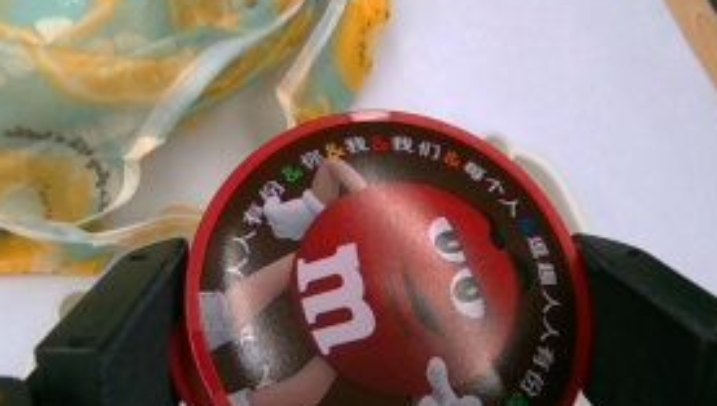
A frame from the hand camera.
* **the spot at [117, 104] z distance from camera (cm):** 16.9
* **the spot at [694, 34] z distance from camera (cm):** 36.5
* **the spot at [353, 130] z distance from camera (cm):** 9.3
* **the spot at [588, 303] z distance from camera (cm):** 9.1
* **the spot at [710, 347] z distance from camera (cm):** 6.7
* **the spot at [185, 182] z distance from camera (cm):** 22.6
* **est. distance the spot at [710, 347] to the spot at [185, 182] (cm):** 19.6
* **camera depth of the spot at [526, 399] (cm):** 8.6
